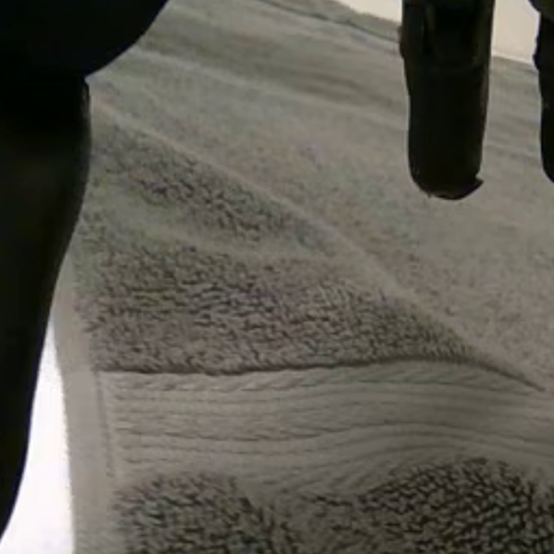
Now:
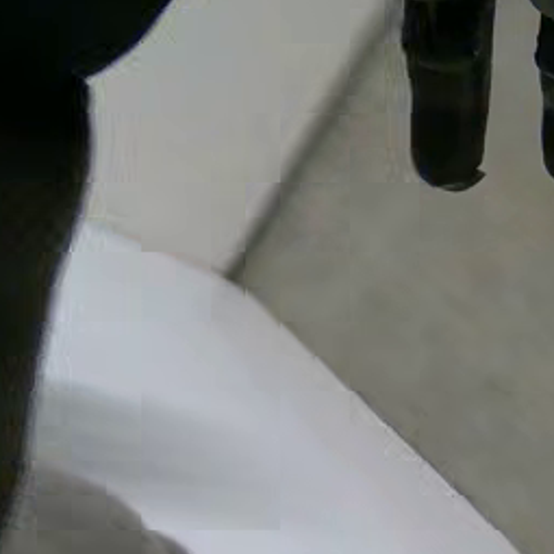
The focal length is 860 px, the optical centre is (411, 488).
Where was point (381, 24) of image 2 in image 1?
out of view
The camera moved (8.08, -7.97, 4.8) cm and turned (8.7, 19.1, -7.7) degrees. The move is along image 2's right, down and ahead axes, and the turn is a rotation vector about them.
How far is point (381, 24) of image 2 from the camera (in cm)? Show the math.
Same point in image 1: out of view, so can't triangulate
Estimated depth ≈ 87.7 cm
